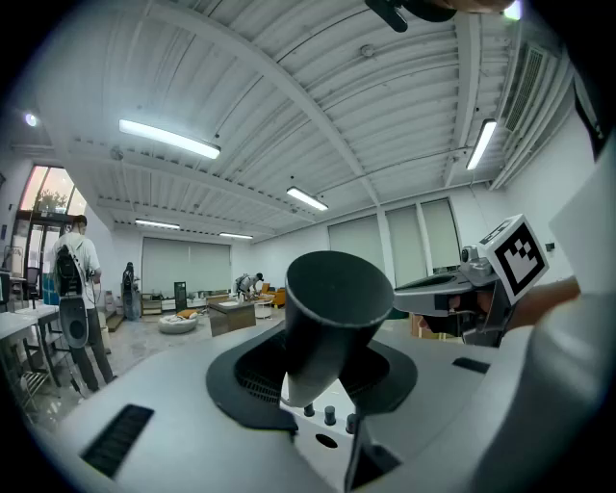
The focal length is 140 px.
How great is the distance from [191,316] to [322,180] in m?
4.17

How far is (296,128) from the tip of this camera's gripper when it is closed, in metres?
2.10

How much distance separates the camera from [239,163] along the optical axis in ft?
6.48

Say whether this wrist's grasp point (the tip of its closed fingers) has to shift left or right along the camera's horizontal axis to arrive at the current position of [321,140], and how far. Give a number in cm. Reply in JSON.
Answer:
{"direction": "right", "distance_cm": 18.0}

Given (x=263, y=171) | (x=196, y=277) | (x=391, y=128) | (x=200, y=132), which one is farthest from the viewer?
(x=196, y=277)

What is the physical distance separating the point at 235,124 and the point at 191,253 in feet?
17.28

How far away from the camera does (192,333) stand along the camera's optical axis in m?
2.35

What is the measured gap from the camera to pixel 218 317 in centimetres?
192.0

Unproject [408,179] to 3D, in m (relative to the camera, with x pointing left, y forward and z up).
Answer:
(-2.226, 2.683, 1.529)

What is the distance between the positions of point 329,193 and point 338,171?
30.03 inches

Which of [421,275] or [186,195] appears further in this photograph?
[421,275]

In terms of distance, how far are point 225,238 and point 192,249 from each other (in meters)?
1.48

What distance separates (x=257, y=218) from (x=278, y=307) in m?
3.04

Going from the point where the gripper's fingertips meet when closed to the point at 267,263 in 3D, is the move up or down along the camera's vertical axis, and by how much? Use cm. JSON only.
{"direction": "down", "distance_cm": 59.4}

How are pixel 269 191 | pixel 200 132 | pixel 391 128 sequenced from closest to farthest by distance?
pixel 200 132
pixel 391 128
pixel 269 191

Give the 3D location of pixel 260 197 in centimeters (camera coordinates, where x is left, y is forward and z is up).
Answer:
(101.7, 291.2, 107.1)

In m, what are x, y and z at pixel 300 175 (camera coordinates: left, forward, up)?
(0.139, 2.509, 1.336)

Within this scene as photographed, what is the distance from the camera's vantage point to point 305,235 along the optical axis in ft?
16.39

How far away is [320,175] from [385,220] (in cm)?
213.3

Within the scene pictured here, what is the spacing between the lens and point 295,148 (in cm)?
185.2

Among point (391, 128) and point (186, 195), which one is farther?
point (186, 195)

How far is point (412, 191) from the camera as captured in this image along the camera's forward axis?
293.2cm

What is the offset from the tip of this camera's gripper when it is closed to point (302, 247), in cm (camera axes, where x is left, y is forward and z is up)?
(20.3, 491.9, 6.3)

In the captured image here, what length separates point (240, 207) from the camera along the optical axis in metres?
3.46

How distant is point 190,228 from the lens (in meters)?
4.37

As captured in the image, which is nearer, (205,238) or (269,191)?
(269,191)

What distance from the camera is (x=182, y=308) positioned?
142.43 inches
